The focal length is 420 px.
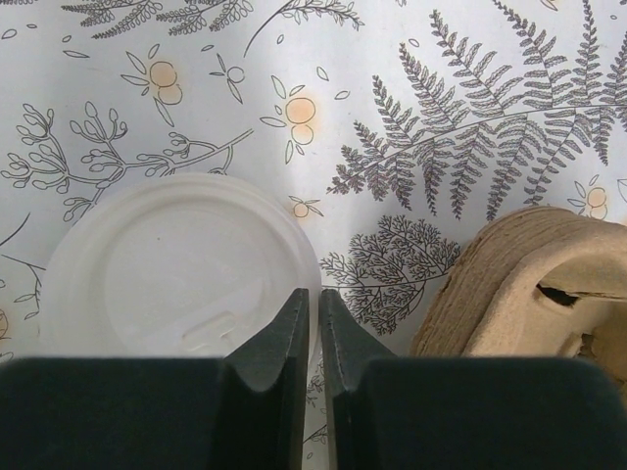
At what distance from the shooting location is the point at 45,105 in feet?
0.559

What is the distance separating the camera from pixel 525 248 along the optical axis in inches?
5.22

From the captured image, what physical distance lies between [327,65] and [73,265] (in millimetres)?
137

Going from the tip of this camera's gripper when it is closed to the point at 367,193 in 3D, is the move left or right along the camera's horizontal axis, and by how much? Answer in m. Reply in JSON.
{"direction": "right", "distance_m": 0.024}

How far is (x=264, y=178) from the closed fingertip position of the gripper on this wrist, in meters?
0.063

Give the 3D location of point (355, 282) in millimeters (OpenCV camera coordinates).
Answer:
(20, 23, 202)

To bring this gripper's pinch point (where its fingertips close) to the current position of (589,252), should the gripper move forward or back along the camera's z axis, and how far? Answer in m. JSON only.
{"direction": "back", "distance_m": 0.022}

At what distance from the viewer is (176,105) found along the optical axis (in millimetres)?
176

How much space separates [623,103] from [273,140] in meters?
0.171

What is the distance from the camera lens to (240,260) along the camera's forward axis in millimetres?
182

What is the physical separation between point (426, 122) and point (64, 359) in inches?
7.16

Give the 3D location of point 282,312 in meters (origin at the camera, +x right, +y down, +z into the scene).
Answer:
(-0.009, 0.022, 0.118)

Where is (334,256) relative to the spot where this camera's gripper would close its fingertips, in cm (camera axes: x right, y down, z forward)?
(0.9, -1.0, 4.9)

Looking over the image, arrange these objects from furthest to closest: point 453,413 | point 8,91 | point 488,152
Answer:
point 488,152 → point 8,91 → point 453,413

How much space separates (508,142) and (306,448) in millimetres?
185

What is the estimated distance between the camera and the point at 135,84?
0.173 metres

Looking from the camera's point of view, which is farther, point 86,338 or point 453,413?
point 86,338

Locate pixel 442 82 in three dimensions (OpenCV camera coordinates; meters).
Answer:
(0.058, -0.068, 0.188)

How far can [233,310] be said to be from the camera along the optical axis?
184 mm

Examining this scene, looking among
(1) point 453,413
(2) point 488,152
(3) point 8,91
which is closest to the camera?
(1) point 453,413

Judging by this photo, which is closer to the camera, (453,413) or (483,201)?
(453,413)

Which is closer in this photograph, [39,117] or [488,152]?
[39,117]

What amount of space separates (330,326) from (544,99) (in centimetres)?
16.3

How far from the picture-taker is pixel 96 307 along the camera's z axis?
0.586 ft

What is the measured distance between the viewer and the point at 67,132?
173 millimetres

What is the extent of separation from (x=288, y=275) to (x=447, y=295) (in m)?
0.068

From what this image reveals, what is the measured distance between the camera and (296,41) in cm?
17.7
